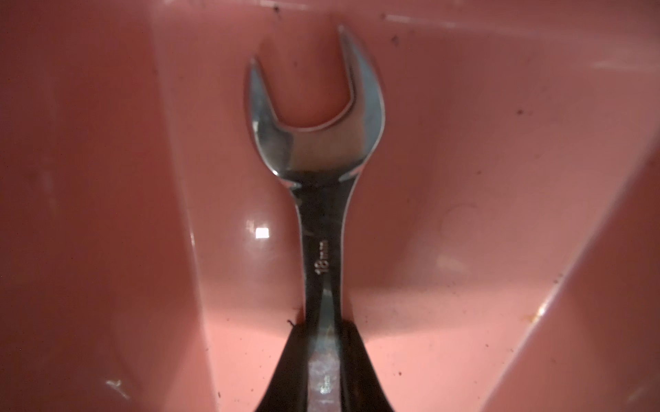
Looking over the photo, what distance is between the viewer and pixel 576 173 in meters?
0.066

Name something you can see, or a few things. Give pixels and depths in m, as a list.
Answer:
- wrench (315, 142): 0.062 m

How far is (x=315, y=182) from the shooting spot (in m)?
0.066

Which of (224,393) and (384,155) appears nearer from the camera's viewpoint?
(384,155)

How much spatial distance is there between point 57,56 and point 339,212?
7.0 cm

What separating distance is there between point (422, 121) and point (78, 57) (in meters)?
0.080

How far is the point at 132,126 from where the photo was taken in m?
0.058

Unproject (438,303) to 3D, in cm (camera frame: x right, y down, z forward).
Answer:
(4.3, 3.4, 8.7)

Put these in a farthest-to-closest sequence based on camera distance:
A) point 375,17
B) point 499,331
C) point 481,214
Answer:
point 499,331 → point 481,214 → point 375,17

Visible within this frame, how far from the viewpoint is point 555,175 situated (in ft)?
0.216

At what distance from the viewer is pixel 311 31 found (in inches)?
2.06

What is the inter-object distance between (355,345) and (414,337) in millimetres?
35

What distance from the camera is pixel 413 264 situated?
80 millimetres

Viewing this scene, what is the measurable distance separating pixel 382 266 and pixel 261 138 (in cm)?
5.5

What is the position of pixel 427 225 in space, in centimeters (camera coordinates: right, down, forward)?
(3.2, 0.6, 7.4)

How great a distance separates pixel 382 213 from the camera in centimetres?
7.2

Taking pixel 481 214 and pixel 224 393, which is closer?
pixel 481 214

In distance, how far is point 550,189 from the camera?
0.068m
